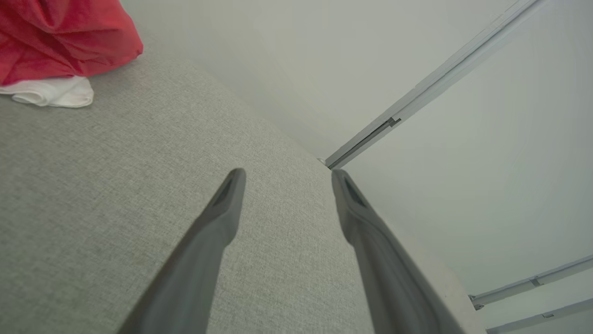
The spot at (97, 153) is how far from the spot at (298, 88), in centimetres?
approximately 54.7cm

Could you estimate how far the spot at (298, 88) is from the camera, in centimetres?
approximately 64.7cm

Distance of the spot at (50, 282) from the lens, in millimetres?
approximately 117mm

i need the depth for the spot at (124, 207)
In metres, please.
approximately 0.162m

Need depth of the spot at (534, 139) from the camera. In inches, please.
approximately 25.8in

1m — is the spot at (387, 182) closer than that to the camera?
yes

